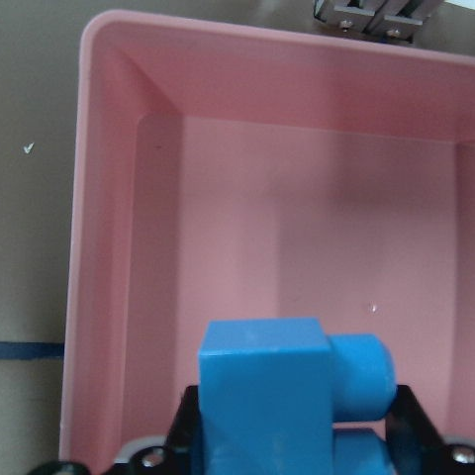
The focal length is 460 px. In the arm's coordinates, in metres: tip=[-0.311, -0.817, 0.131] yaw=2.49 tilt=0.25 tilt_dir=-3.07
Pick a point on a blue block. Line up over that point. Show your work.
Blue block: pixel (265, 391)
Going straight down, the gripper lands at: (302, 403)
Error right in the picture ~ -0.019 m
Error up in the picture ~ 0.015 m
Picture right, in the arm's axes = (cos(yaw), sin(yaw)) = (cos(2.49), sin(2.49)) = (-0.795, 0.606)
Picture up, in the arm's axes = (-sin(yaw), cos(yaw)) = (-0.606, -0.795)
Move = error right * picture right + error up * picture up = -0.019 * (-0.795, 0.606) + 0.015 * (-0.606, -0.795) = (0.006, -0.023) m
Goal = tip + move = (-0.311, -0.817) + (0.006, -0.023) = (-0.305, -0.840) m
Length of the move = sqrt(0.006**2 + (-0.023)**2) = 0.024 m
Lined up already (within 0.02 m)? 0.024 >= 0.02, so no
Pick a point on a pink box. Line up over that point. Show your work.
Pink box: pixel (384, 190)
Going straight down, the gripper lands at: (302, 403)
Error right in the picture ~ 0.091 m
Error up in the picture ~ 0.096 m
Picture right, in the arm's axes = (cos(yaw), sin(yaw)) = (cos(2.49), sin(2.49)) = (-0.795, 0.606)
Picture up, in the arm's axes = (-sin(yaw), cos(yaw)) = (-0.606, -0.795)
Move = error right * picture right + error up * picture up = 0.091 * (-0.795, 0.606) + 0.096 * (-0.606, -0.795) = (-0.131, -0.021) m
Goal = tip + move = (-0.311, -0.817) + (-0.131, -0.021) = (-0.442, -0.838) m
Length of the move = sqrt((-0.131)**2 + (-0.021)**2) = 0.133 m
Lined up already (within 0.02 m)? 0.133 >= 0.02, so no
